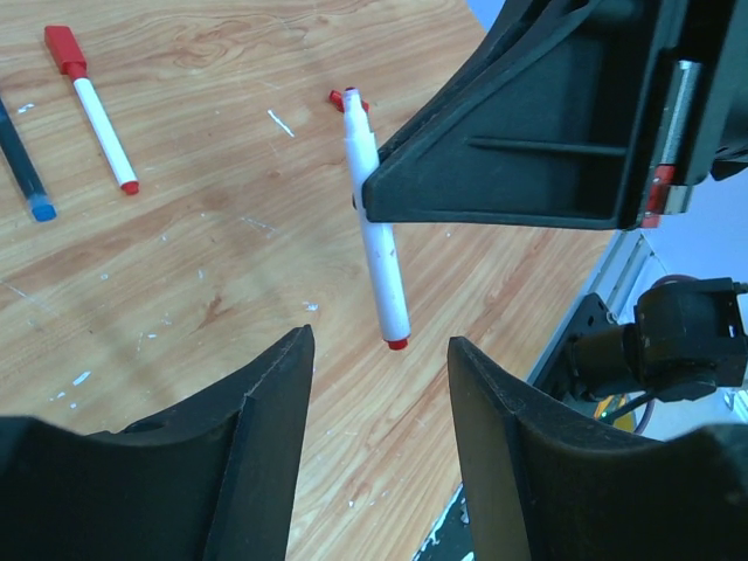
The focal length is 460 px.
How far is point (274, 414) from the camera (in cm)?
10.0
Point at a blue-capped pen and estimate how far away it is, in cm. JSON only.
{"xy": [12, 145], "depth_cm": 23.1}
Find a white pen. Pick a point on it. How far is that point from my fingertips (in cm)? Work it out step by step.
Where the fingertips would meet: at (378, 341), depth ≈ 14.9 cm
White pen: at (362, 152), depth ≈ 12.7 cm
Ahead = object depth − fingertip depth = 12.7 − 14.9 = -2.2 cm
Right of the fingertips ≈ -0.4 cm
Down from the fingertips ≈ -5.5 cm
Total distance = √(ahead² + right² + down²) = √((-2.2)² + (-0.4)² + (-5.5)²) = 5.9 cm
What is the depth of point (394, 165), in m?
0.126
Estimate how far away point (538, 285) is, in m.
0.471
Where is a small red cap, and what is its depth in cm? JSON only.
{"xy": [131, 187], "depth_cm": 26.1}
